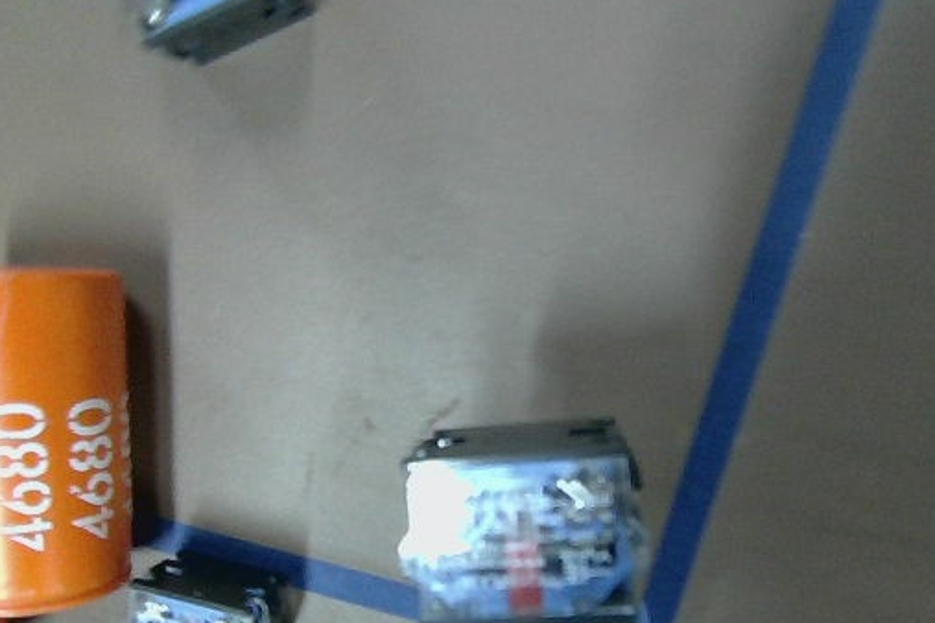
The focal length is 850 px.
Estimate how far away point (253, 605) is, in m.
0.216
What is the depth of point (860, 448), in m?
0.210
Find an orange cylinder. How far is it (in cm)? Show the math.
Pixel: (19, 347)
Edge pixels: (15, 270), (28, 614)
Apparent size = sqrt((28 - 15)^2 + (614 - 270)^2) = 344 px
True size: about 7.9 cm
Distance = focal length * true size / apparent size = 850 * 7.9 / 344 = 19.5 cm
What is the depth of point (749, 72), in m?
0.196
